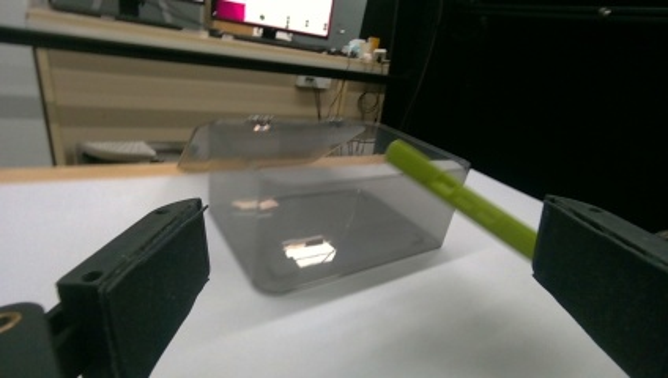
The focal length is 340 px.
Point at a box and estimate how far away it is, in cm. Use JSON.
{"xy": [320, 213], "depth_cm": 25.5}
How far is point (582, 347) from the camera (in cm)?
27.0
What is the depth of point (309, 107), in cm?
165.9
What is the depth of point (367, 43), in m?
1.936
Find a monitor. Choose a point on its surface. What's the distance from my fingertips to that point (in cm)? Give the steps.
Where the fingertips would meet: at (366, 208), depth: about 11.2 cm
Monitor: at (290, 16), depth: about 173.7 cm
Ahead = object depth - fingertip depth = 173.7 - 11.2 = 162.5 cm
Right of the fingertips: about -23.1 cm
Down from the fingertips: about -88.4 cm
Distance = sqrt(ahead^2 + right^2 + down^2) = sqrt(162.5^2 + (-23.1)^2 + (-88.4)^2) = 186.4 cm
